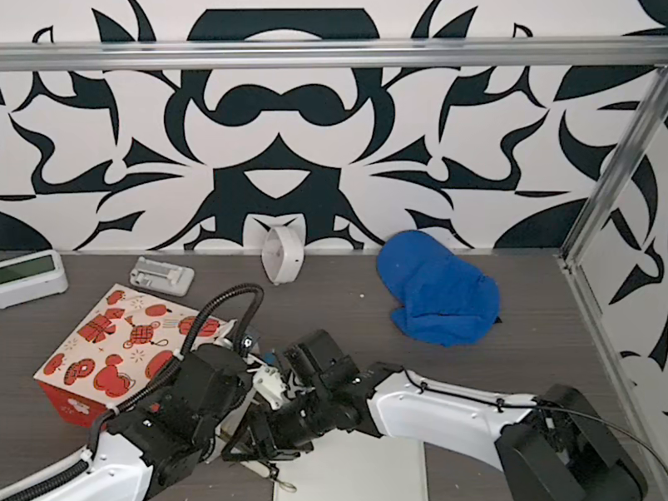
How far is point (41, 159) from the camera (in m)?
1.114
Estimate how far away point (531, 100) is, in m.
1.039
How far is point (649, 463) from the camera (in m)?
0.983
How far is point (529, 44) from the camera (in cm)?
95.9
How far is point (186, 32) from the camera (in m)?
0.945
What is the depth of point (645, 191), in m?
1.072
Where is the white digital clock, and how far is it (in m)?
(8, 283), 1.122 m
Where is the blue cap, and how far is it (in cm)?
(445, 298), 114.7 cm
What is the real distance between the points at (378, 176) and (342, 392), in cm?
56.5
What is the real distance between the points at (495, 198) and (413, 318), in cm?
31.7
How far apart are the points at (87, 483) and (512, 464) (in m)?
0.354
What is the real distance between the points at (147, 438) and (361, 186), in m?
0.730
